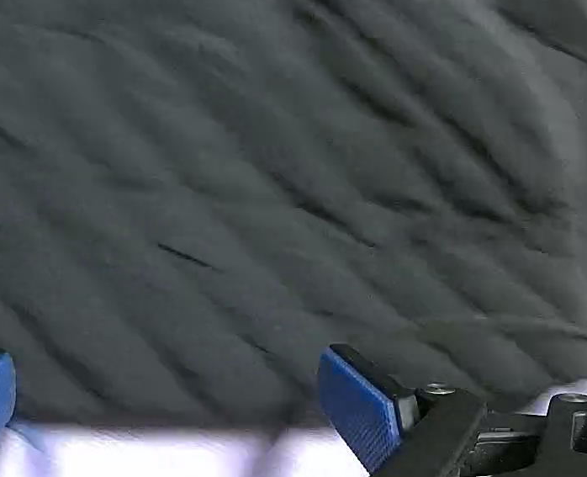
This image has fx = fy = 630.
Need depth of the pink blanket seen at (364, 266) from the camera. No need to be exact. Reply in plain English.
I don't see any pink blanket in this image.
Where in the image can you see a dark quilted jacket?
(187, 38)
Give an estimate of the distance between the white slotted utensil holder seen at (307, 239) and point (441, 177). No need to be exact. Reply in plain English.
I can't see the white slotted utensil holder here.
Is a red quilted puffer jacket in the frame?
no
